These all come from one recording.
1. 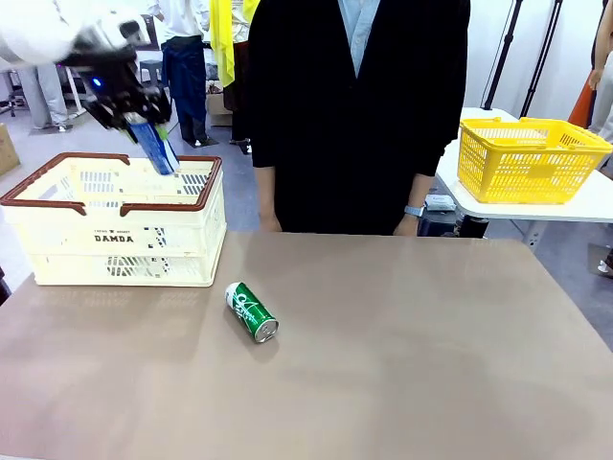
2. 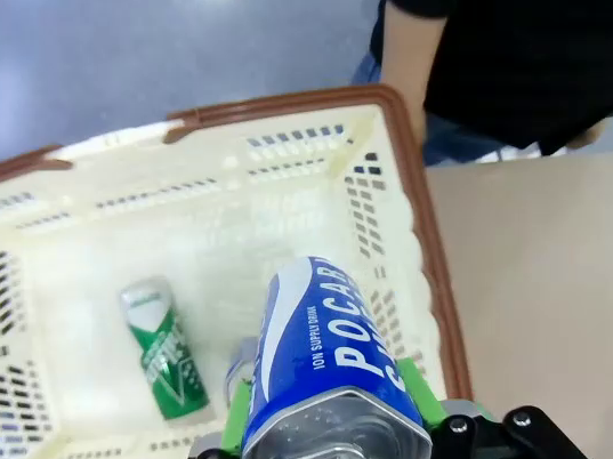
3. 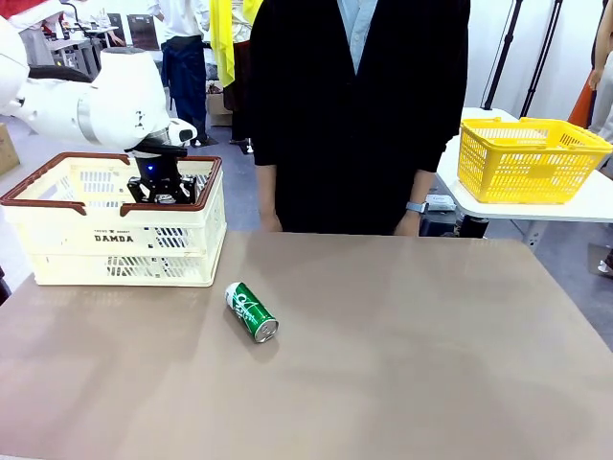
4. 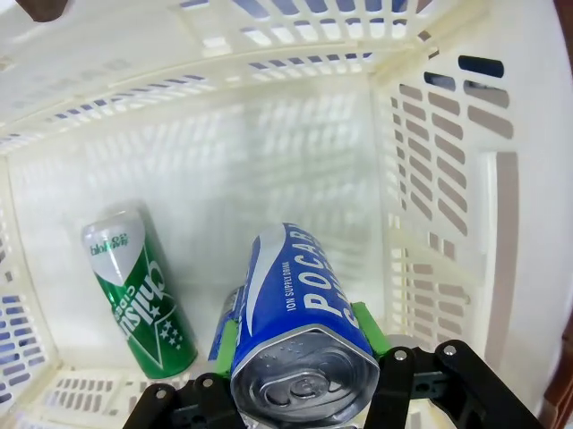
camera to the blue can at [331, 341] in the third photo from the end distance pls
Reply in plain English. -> About 121 mm.
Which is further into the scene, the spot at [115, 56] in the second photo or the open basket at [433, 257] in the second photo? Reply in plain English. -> That would be the spot at [115, 56] in the second photo.
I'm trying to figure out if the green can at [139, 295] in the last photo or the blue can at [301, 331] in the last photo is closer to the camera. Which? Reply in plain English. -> I'd say the blue can.
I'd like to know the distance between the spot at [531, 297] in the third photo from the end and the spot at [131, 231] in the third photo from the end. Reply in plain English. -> Close to 499 mm.
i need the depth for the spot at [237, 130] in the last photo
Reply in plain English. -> The spot at [237, 130] in the last photo sits about 236 mm away.
